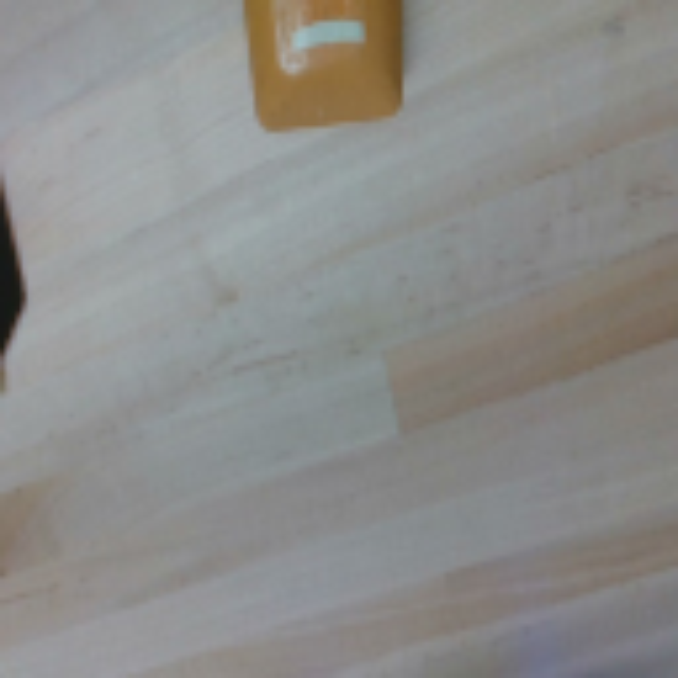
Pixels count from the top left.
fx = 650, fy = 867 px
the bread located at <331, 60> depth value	187 millimetres
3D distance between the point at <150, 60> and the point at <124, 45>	9 millimetres
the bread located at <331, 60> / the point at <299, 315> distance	86 millimetres
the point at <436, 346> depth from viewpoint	261 millimetres
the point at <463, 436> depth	281 millimetres
